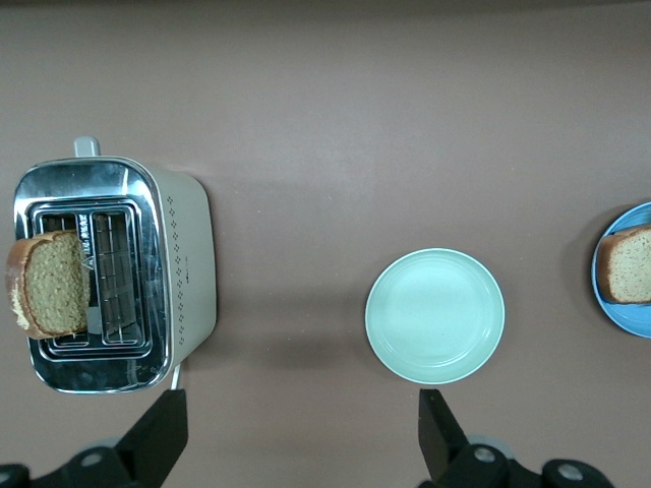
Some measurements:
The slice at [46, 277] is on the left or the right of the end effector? Looks like left.
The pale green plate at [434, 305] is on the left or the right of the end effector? Looks like right.
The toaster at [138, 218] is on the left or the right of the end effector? Looks like left.
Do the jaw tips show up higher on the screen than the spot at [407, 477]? Yes.
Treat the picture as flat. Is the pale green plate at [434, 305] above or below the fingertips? The pale green plate at [434, 305] appears above the fingertips in the picture.
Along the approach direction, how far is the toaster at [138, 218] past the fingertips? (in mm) It's 242 mm.
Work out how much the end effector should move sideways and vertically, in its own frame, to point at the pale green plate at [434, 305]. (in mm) It's 165 mm to the right and 58 mm down in the gripper's frame.
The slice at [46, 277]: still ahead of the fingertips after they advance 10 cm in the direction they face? Yes.
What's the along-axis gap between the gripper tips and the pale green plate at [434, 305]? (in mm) 412 mm more.
